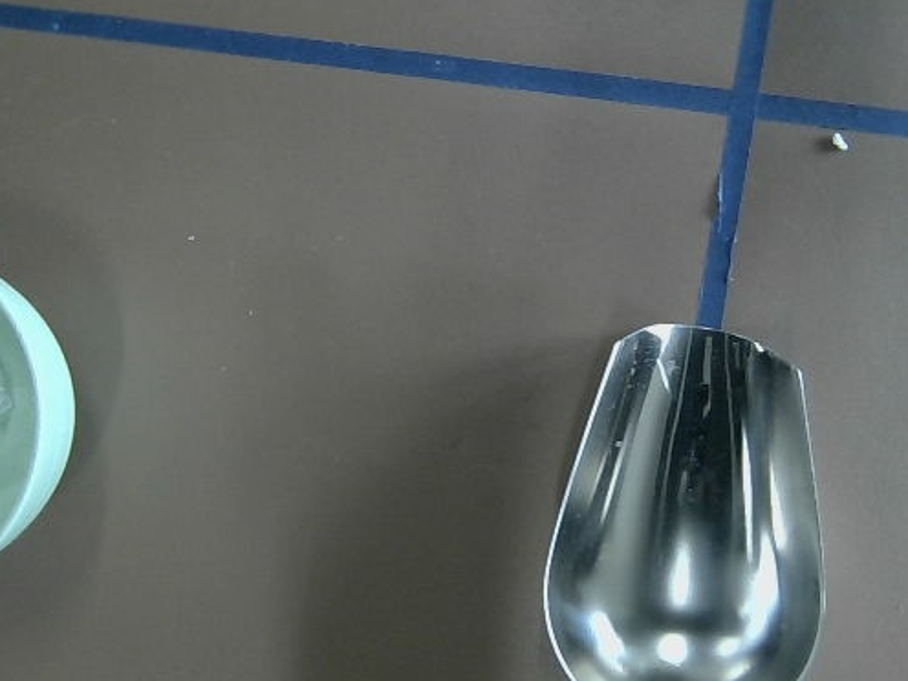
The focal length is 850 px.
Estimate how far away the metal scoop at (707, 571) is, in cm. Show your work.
Actual size ≈ 9.8 cm
Opposite edges: (548, 571), (821, 571)
Size in pixels = 821 − 548 = 273 px
Distance = focal length × actual size ÷ size in pixels = 850 × 9.8 ÷ 273 = 30.5 cm
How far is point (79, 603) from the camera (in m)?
0.357
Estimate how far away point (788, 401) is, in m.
0.317
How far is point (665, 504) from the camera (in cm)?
31.5
